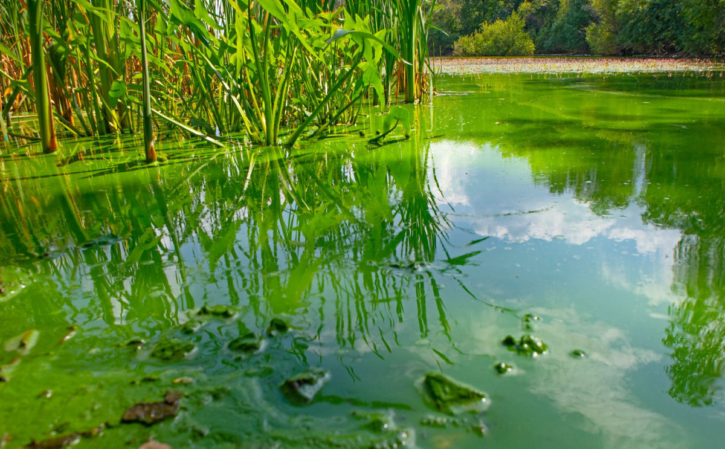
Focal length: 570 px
- Camera-to-floating debris near (452,394) range? Answer in centimetres.
- 75.3 cm
- What distance is the green leaf near (366,36) from the camera at? Answer in centimetres.
- 148.0 cm
